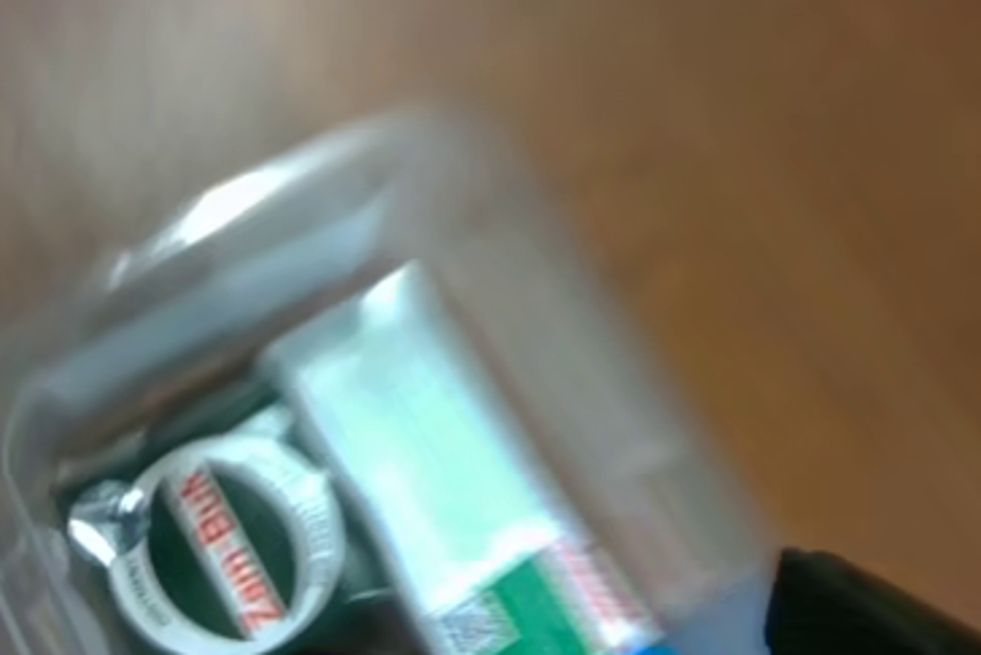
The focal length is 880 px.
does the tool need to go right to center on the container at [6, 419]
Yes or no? no
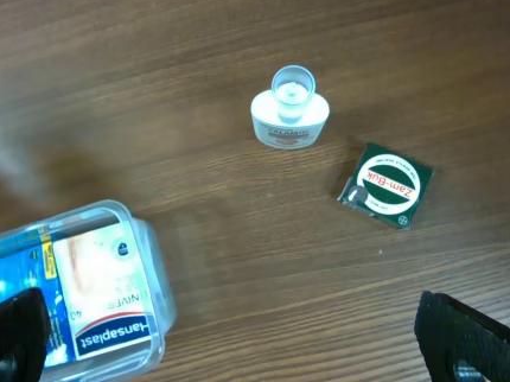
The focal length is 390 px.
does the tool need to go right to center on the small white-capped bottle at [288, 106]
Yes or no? yes
